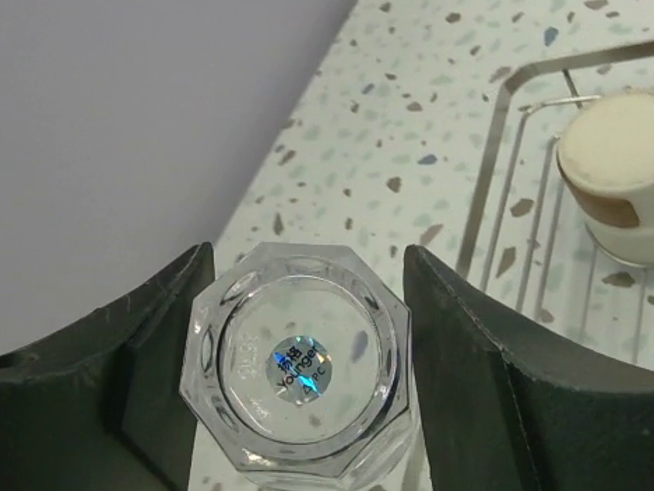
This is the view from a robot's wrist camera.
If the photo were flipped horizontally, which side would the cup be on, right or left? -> left
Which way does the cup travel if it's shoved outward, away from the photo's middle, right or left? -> right
